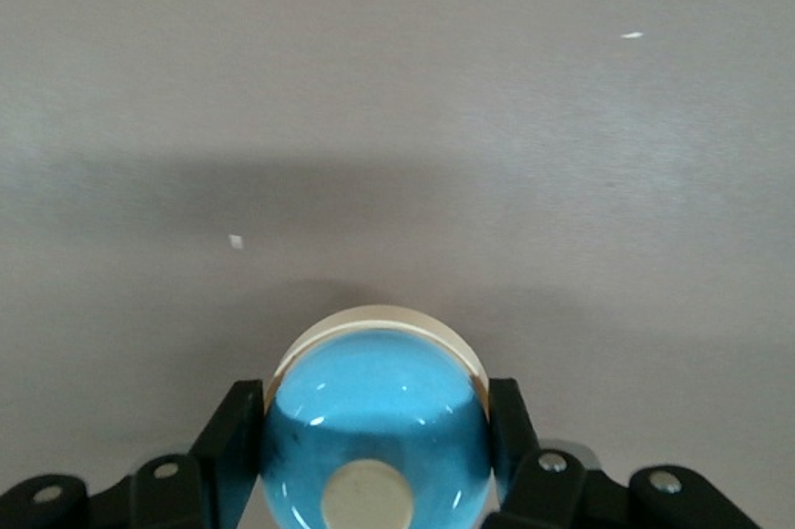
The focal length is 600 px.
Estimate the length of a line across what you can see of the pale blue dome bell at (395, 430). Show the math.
Physical size ≈ 5.2 cm
Endpoints: (264, 430), (487, 430)
Size in the image = 487 - 264 = 223 px
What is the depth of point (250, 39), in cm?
22.1
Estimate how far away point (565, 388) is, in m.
0.219
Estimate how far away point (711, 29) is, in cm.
21.5
